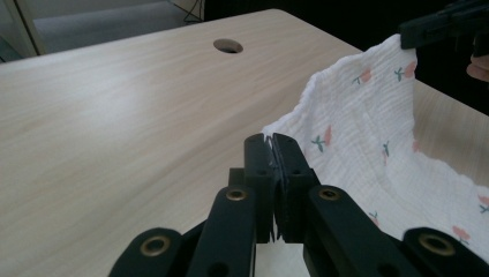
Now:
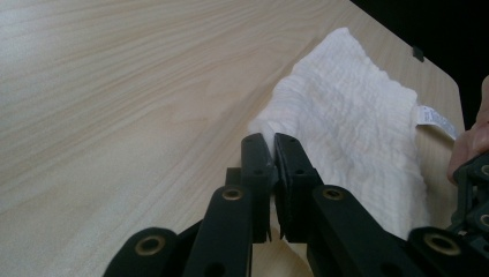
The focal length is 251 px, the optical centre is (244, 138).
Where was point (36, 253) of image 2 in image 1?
out of view
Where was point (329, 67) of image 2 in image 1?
[416, 181]
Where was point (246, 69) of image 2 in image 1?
hidden
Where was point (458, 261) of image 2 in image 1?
on the gripper
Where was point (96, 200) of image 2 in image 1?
out of view
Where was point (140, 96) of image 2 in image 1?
hidden
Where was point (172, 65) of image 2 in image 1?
hidden
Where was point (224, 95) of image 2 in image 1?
hidden
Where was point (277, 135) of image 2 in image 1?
on the gripper
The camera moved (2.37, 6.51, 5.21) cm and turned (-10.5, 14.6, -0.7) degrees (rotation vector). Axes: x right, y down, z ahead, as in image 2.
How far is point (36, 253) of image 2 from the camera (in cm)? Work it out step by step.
Match in image 1: out of view, so can't triangulate
Depth ≈ 9.8 cm
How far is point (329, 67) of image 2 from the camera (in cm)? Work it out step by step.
Match in image 1: (416, 181)
Lens distortion: small
With the camera's turn undone = (416, 181) rotated by (10.5, -14.6, 0.7) degrees = (333, 133)
Shift in y = 133 - 67 = 66 px
Pixels from centre = 133 - 138 = -5 px
Depth = (focal length * move down - pixels from centre * move ahead) / shift = (251 * 6.51 - (-5) * 5.21) / 66 = (1634.01 - (-26.05)) / 66 = 1660.06 / 66 = 25.2 cm
